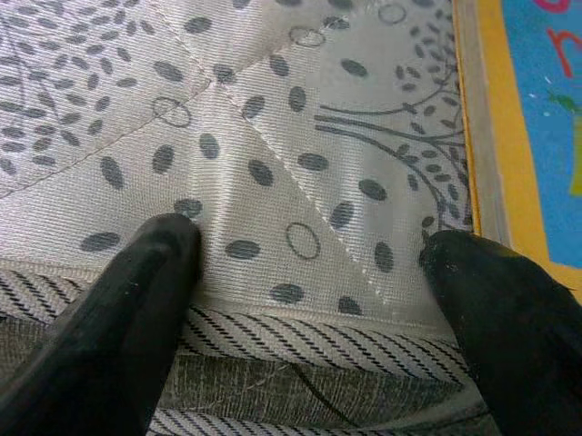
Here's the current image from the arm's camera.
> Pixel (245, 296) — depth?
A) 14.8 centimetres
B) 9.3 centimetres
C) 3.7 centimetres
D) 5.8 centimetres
B)
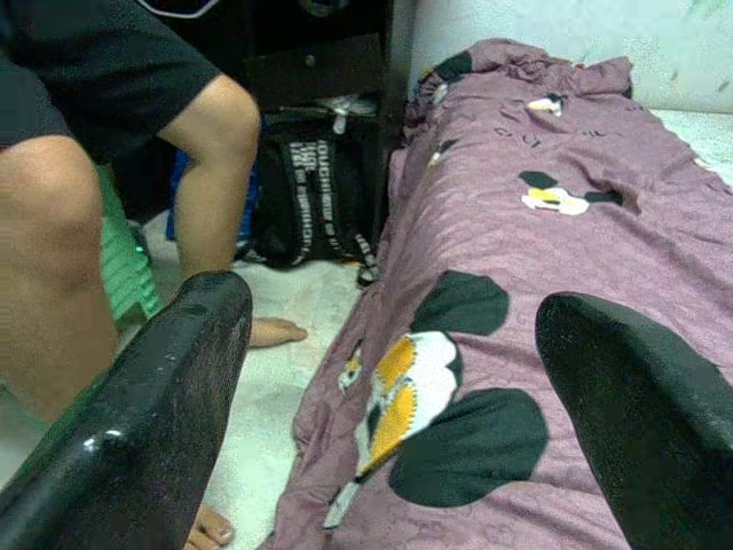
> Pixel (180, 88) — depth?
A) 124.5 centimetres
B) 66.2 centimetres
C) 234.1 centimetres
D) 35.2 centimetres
B)
